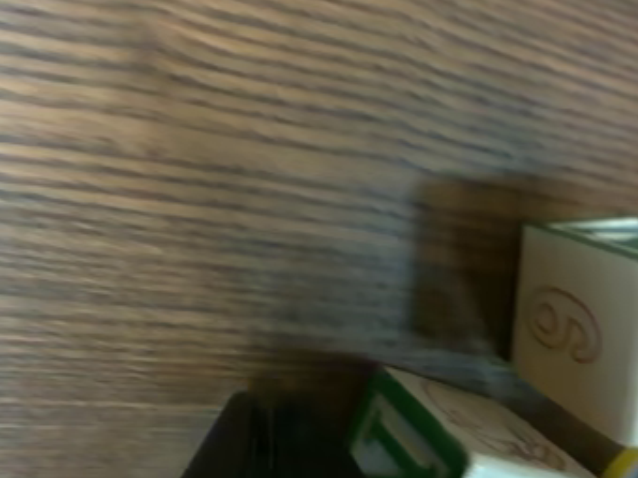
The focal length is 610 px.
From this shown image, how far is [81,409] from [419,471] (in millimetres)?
55

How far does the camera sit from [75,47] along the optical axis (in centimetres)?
8.5

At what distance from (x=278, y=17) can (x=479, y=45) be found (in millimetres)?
38

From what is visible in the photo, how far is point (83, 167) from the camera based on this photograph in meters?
0.09

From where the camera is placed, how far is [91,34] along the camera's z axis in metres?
0.09

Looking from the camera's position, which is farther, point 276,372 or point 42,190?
point 276,372

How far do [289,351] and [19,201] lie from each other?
5.2 cm

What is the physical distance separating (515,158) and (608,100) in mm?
24

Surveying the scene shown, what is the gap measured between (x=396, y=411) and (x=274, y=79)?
0.06 meters

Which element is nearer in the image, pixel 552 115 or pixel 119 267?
pixel 119 267

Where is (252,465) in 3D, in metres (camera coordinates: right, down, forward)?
(-0.008, 0.028, 0.075)

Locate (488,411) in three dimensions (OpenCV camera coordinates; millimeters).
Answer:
(31, 31, 114)

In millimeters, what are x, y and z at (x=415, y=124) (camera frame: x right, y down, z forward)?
(17, -20, 108)

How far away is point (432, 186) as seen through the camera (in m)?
0.11

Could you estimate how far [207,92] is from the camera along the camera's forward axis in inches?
3.68

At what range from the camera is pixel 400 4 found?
10.2 centimetres

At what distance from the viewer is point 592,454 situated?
0.465 feet

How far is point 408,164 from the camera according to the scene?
0.358 ft

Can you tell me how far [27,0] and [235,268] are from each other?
0.05 metres

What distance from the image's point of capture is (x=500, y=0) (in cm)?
10.8

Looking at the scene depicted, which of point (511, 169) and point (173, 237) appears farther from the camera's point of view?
point (511, 169)
